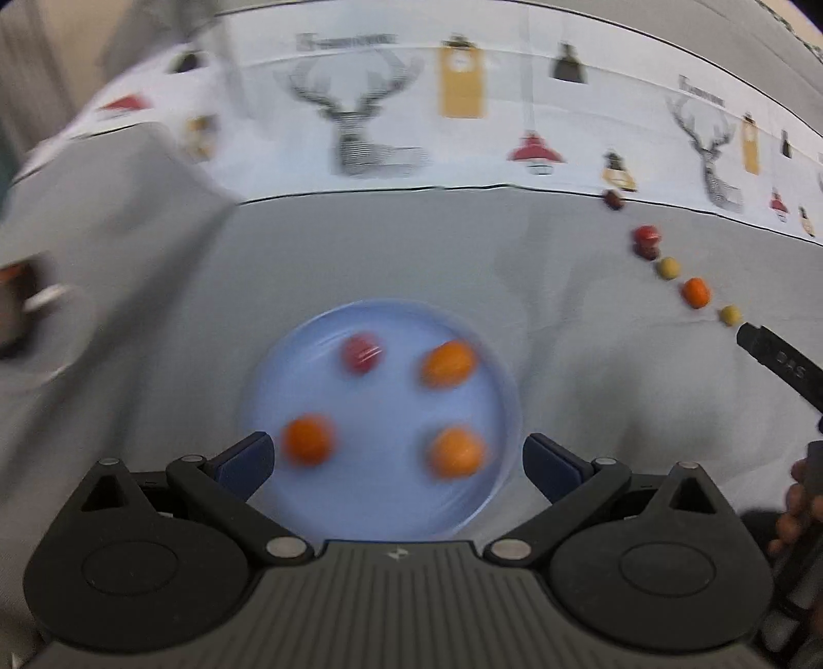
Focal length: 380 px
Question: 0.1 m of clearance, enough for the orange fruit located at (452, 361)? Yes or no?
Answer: yes

